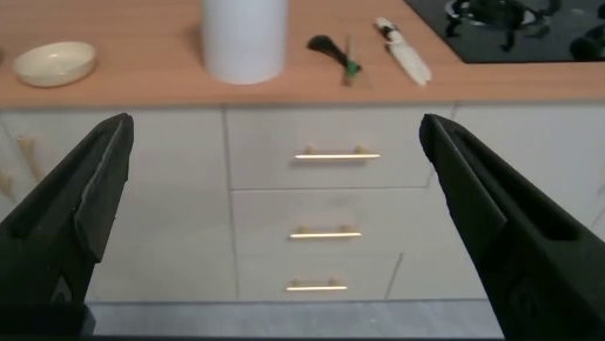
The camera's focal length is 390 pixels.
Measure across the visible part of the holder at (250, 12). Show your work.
Real size ≈ 13.3 cm
Opposite edges: (202, 12), (288, 12)
Size in pixels = 288 − 202 = 86 px
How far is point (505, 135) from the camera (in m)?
0.673
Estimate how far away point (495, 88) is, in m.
0.621
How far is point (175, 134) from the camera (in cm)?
66.2
